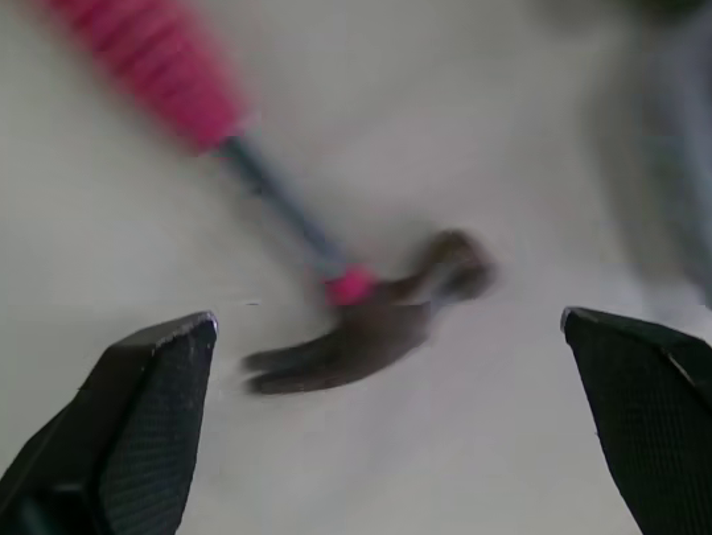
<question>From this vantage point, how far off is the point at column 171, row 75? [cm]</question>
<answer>approximately 10.5 cm</answer>
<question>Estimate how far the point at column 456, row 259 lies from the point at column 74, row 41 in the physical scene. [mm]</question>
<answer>approximately 99 mm</answer>
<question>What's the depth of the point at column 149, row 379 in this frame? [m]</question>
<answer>approximately 0.069 m</answer>
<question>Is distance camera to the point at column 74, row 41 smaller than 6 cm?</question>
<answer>no</answer>
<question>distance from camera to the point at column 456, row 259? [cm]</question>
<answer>approximately 13.9 cm</answer>
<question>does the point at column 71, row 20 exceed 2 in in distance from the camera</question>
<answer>yes</answer>
